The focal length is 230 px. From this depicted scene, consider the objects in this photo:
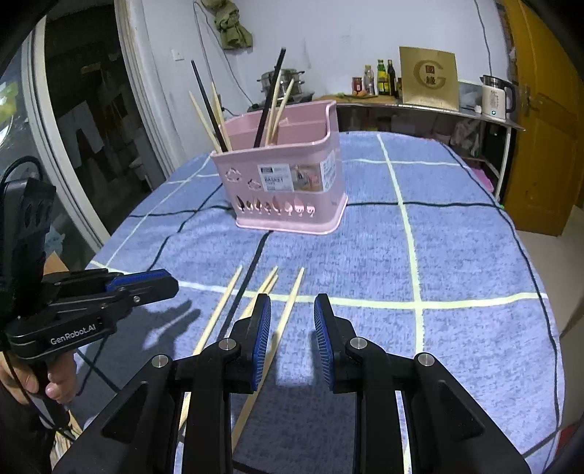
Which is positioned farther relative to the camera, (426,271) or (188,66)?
(188,66)

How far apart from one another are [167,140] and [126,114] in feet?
6.74

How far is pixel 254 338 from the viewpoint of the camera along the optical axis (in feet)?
0.27

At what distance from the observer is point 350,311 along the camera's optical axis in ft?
0.59

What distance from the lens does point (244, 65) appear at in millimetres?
1279

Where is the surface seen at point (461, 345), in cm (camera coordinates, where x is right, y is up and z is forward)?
(13.6, -8.1, 12.7)

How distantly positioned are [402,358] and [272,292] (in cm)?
15.5

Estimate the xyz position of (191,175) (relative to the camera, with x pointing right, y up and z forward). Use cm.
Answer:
(-26.7, 18.8, 54.6)

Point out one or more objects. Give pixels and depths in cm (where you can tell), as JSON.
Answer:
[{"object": "blue checked cloth", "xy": [456, 255], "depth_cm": 18.9}, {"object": "pink utensil basket", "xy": [284, 214], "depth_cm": 27.2}, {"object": "white kettle", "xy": [495, 96]}]

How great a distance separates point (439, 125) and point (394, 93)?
0.35m

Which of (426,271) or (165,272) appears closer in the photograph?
(165,272)

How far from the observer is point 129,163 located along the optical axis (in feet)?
8.36

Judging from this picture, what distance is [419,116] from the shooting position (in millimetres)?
1077

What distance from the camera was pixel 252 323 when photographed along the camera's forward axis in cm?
9.3

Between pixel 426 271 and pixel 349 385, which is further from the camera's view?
pixel 426 271

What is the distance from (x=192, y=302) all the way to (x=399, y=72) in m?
1.60

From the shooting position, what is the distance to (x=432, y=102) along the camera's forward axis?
2.499 feet

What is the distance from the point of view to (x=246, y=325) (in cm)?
9.2
